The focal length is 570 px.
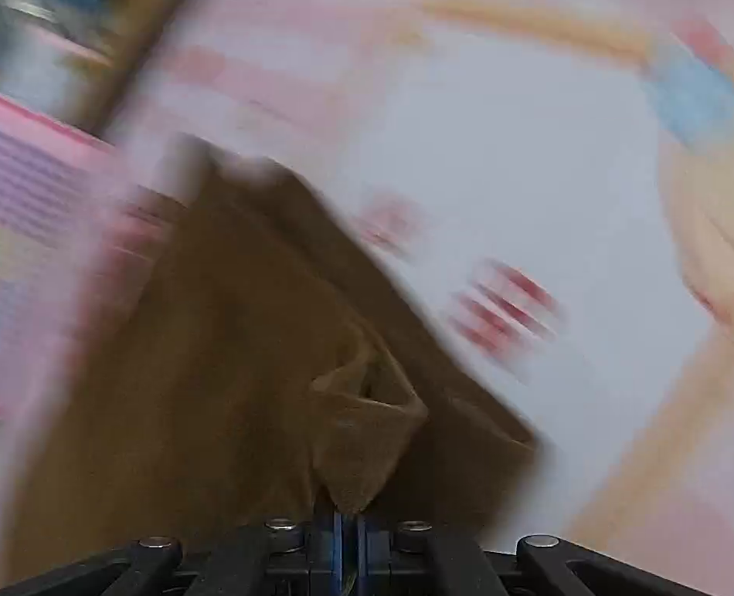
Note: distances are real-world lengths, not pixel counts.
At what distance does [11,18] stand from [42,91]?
93 mm

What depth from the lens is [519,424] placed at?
6.65 inches

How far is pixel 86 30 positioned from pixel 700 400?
2.021 ft

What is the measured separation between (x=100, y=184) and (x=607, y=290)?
475mm

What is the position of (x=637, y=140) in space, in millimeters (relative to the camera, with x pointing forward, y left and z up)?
(173, -90, 54)

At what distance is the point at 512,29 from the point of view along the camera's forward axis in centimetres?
22.6

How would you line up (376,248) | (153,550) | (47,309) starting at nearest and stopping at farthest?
(153,550) < (376,248) < (47,309)

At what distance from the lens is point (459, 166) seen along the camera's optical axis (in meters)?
0.222

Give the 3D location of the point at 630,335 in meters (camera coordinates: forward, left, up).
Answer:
(0.157, -0.077, -0.009)

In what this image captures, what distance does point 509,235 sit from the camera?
0.645ft

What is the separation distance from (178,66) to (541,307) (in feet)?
1.423

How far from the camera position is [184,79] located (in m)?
0.453

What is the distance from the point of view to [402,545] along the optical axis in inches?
3.91

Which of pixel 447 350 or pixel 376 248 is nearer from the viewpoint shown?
pixel 447 350

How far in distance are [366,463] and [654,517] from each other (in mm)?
82

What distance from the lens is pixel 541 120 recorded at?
0.202 m

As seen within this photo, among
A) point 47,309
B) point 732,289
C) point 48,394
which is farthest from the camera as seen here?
point 47,309

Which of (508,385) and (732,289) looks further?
(508,385)

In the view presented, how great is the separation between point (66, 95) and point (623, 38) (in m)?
0.516

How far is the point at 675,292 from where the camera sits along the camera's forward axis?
0.496 feet

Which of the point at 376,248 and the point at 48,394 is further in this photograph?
the point at 48,394

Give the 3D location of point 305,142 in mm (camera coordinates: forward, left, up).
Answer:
(297, 32, 83)

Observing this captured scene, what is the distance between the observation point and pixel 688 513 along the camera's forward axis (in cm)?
12.9
